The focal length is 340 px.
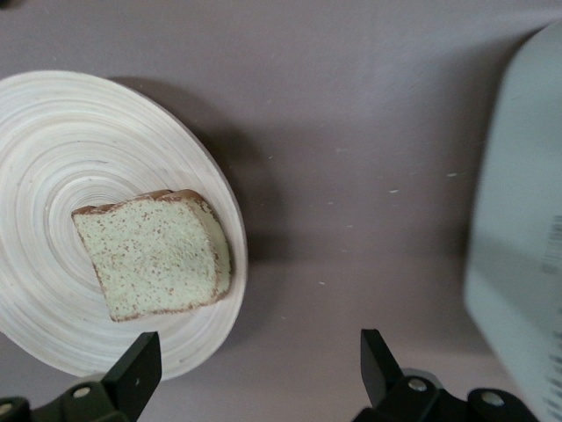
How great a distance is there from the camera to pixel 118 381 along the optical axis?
113 millimetres

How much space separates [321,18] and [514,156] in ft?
0.57

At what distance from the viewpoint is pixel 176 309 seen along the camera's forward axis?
31.3 cm

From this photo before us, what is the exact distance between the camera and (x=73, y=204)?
0.33 m

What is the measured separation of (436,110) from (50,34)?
34.1cm

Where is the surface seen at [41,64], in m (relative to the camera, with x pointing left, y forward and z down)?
(0.222, 0.310, -0.136)

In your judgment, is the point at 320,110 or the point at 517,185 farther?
the point at 320,110

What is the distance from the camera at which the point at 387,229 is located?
1.003 feet

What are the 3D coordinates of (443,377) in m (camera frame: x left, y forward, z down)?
(-0.163, 0.342, 0.167)

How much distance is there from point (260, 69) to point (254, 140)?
0.192 ft

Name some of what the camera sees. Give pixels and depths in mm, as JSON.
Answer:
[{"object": "plate", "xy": [80, 149], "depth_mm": 305}, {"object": "toast", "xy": [154, 255], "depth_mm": 308}]

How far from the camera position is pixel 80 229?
12.50 inches

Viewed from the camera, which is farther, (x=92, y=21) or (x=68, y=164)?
(x=68, y=164)

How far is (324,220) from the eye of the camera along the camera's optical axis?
12.30 inches

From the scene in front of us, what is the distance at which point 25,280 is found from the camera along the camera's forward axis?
0.35 metres

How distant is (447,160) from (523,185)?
8.0 cm

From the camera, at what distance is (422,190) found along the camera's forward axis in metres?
0.29

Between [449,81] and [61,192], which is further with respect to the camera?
[61,192]
